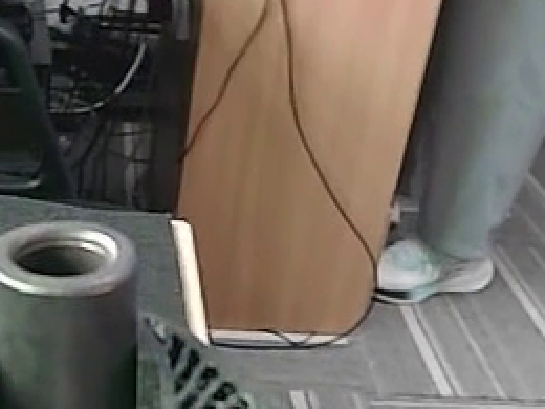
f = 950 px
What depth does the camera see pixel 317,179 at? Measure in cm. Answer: Pixel 317,179 sits about 118.7 cm away.
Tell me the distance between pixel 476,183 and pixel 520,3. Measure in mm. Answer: Close to 259 mm.
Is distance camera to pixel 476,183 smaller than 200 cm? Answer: Yes
